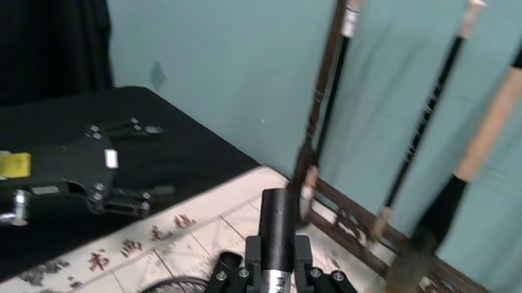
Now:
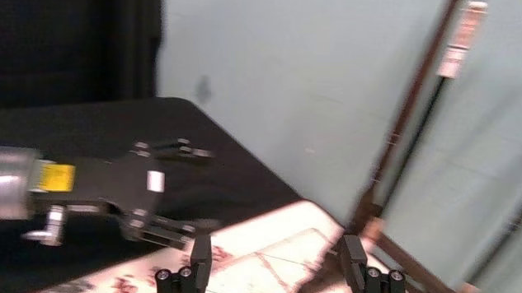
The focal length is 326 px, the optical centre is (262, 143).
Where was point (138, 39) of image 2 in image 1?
[83, 31]
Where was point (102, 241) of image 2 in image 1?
[72, 225]
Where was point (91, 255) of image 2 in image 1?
[63, 238]
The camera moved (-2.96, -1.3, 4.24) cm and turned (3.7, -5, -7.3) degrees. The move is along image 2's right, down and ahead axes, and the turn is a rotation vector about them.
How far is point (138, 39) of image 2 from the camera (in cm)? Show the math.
Same point in image 1: (83, 31)
Lens distortion: small
Without the rotation = (83, 31) rotated by (-3.7, 5, 7.3) degrees = (135, 39)
Disparity in x = 135 - 138 = -3 px, too small to triangulate
Estimated depth ≈ 88.1 cm
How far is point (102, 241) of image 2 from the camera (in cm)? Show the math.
Same point in image 1: (72, 225)
Lens distortion: small
Without the rotation = (72, 225) rotated by (-3.7, 5, 7.3) degrees = (96, 221)
Disparity in y = 221 - 241 = -20 px
Pixels from centre = 221 - 143 = 78 px
Depth = (focal length * move down - pixels from centre * move ahead) / disparity = (326 * (-1.3) - 78 * 4.24) / (-20) = (-423.8 - 330.72) / (-20) = -754.52 / (-20) = 37.7 cm
